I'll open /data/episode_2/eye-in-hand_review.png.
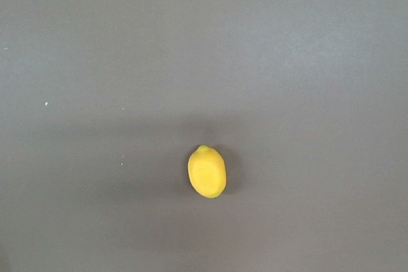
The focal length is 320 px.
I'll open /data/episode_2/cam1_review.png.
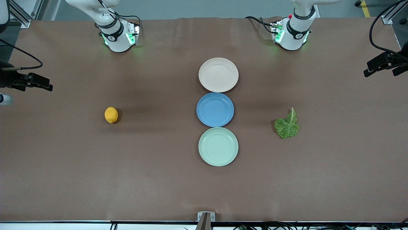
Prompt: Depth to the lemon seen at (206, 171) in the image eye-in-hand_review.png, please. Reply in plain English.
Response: Close to 52.3 centimeters.

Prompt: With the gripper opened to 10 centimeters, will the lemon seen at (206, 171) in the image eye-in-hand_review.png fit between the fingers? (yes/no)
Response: yes

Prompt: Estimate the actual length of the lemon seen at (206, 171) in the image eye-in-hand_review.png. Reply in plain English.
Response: It's 9.1 centimeters long.

